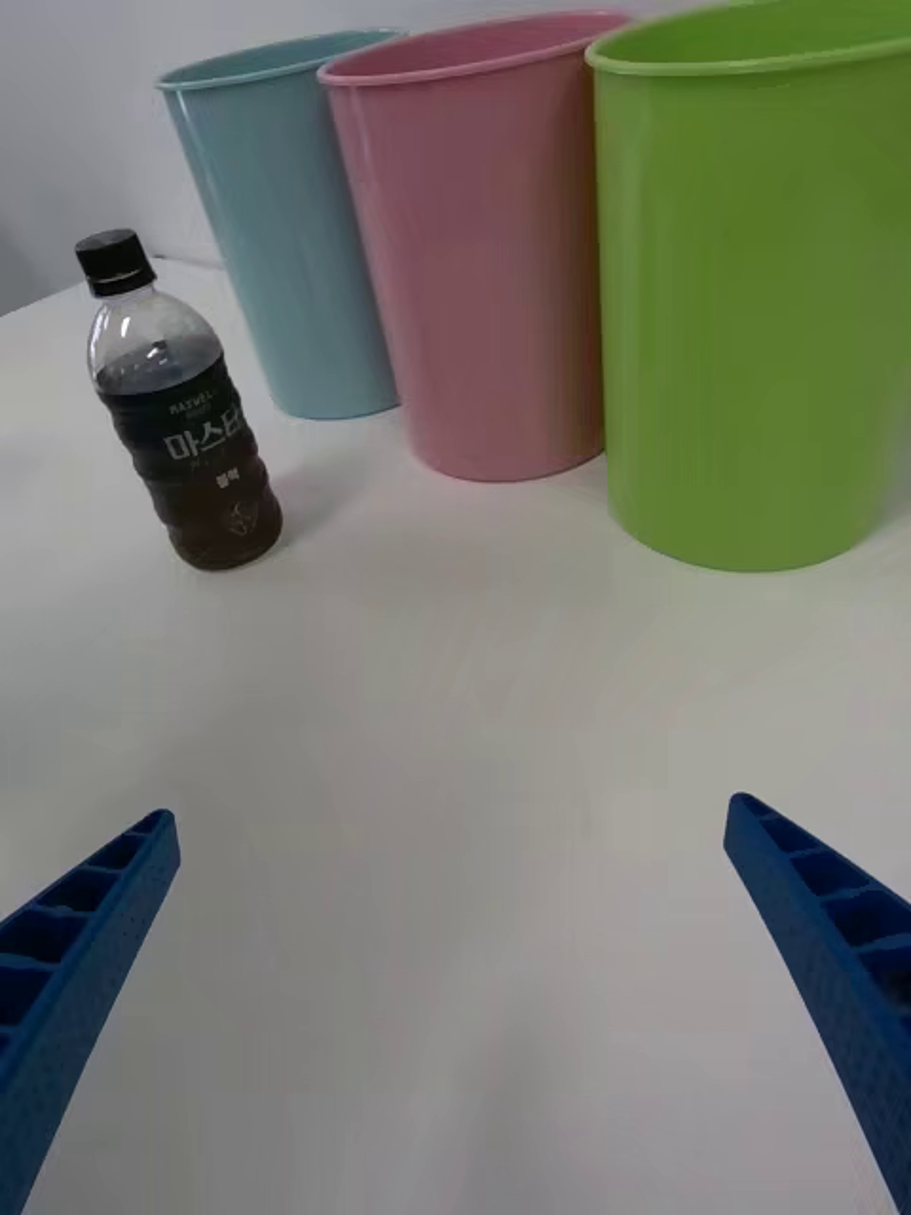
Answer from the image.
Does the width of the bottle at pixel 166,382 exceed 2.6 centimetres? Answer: yes
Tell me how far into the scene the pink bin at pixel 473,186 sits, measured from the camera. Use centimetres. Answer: 34.8 centimetres
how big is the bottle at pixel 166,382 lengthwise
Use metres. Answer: 0.180 metres
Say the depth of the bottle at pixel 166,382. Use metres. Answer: 0.363 metres
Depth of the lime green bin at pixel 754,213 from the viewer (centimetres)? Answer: 27.3 centimetres
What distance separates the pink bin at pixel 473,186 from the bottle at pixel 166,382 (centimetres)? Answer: 17.4 centimetres
